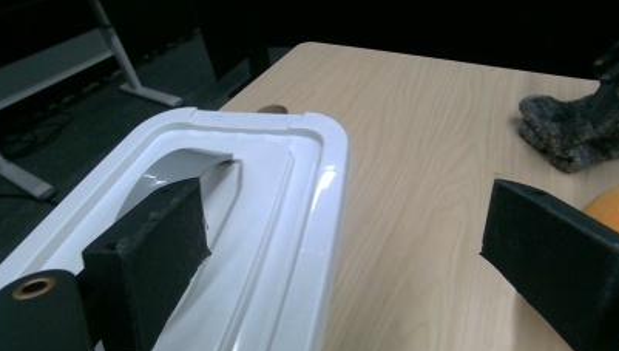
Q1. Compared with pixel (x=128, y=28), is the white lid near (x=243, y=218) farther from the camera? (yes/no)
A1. No.

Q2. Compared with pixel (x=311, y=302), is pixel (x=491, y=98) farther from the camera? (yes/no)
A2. Yes.

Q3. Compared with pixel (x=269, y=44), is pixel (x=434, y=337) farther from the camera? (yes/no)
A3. No.

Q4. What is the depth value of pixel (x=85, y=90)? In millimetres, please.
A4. 2109

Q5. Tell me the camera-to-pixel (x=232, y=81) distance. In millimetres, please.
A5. 2013

